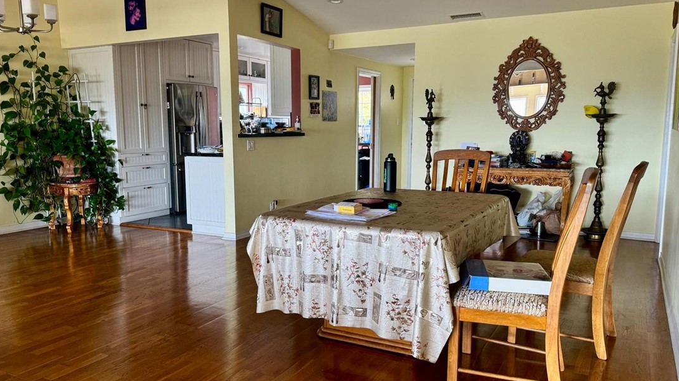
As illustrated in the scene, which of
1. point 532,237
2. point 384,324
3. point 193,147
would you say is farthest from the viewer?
point 193,147

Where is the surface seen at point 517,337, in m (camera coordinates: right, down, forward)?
(0.98, 0.81, 2.83)

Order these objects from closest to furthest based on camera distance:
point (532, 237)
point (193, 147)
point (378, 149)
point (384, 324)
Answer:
point (384, 324) < point (532, 237) < point (193, 147) < point (378, 149)

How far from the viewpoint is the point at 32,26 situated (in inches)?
154

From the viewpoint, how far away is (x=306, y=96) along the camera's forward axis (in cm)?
612

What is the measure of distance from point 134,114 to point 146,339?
12.9 feet

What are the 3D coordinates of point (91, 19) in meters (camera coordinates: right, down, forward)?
(-2.73, -1.89, 5.60)

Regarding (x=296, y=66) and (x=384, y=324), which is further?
(x=296, y=66)

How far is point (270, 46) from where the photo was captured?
245 inches

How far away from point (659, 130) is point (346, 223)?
4.19m

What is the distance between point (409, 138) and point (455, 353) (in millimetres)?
6758

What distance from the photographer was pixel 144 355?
253 centimetres

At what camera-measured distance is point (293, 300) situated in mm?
2455

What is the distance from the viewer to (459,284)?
2242 mm

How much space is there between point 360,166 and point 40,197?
4889mm

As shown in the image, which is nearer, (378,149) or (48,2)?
(48,2)

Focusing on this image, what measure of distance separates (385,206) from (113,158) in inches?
168

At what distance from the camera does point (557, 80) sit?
5.41 metres

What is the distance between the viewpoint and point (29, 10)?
374cm

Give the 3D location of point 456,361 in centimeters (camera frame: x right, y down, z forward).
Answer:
(50, 74, 221)

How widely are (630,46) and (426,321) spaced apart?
14.2ft

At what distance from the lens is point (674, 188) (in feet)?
11.5

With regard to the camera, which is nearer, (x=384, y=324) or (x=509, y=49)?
(x=384, y=324)
